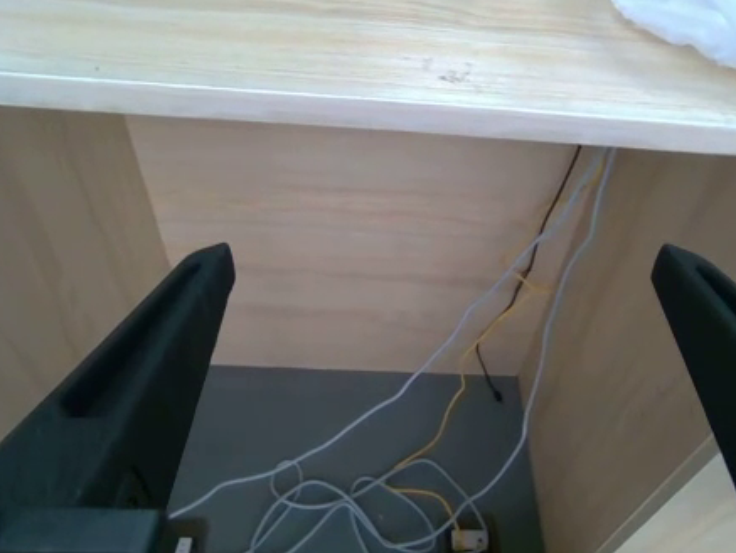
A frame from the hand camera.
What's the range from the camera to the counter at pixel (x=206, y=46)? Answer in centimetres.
31.4 centimetres.
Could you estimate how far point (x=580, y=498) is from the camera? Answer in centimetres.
91.8 centimetres.
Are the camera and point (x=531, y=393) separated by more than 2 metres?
No.
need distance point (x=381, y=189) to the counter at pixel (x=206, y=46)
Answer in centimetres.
64.0 centimetres.
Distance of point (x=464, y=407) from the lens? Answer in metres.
1.249 metres.
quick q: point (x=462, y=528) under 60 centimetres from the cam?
No.
